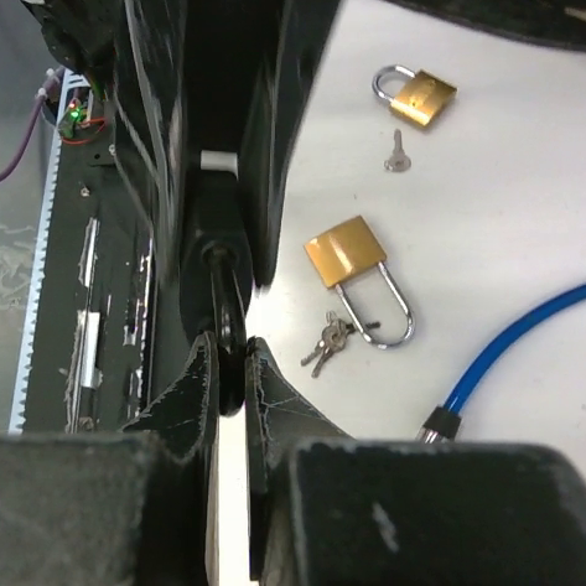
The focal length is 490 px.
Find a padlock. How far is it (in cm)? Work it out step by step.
Pixel: (347, 252)
Edges: (332, 229), (398, 345)
Apparent span = sqrt((398 - 332)^2 + (345 - 229)^2) = 133 px
Physical span: about 11.2 cm
Depth = focal length * physical span / apparent span = 490 * 11.2 / 133 = 41.3 cm
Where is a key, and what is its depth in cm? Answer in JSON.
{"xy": [399, 162], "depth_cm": 43.9}
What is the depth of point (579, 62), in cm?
43.0
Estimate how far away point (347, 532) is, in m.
0.03
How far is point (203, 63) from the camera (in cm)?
16.3
